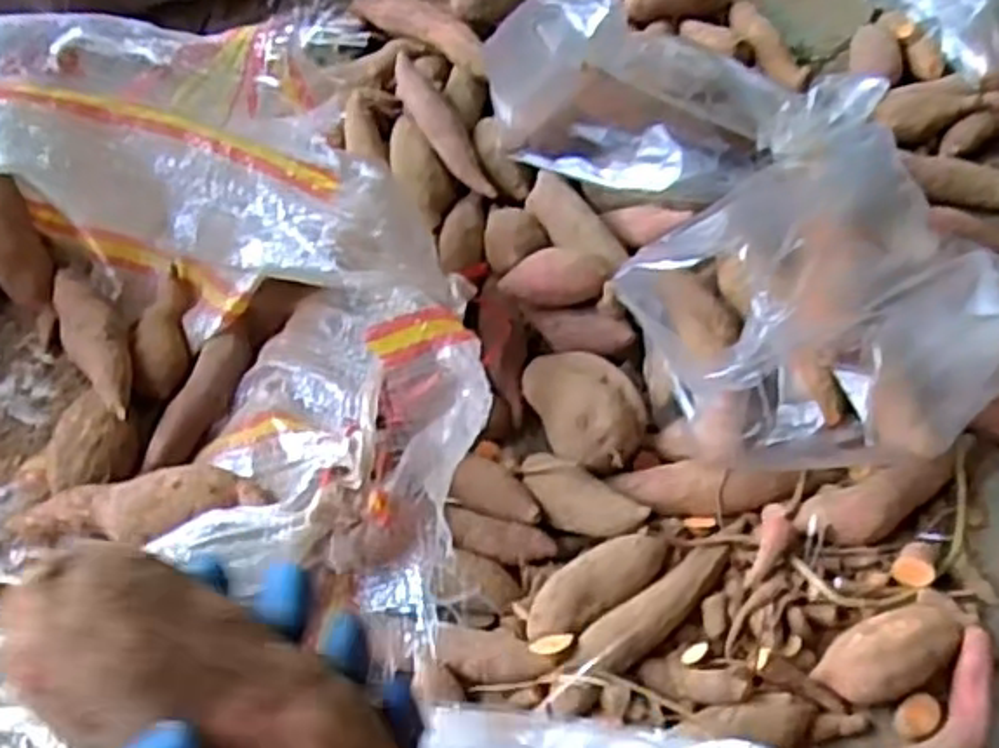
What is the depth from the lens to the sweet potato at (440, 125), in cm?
71.9
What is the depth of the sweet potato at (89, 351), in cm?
63.5
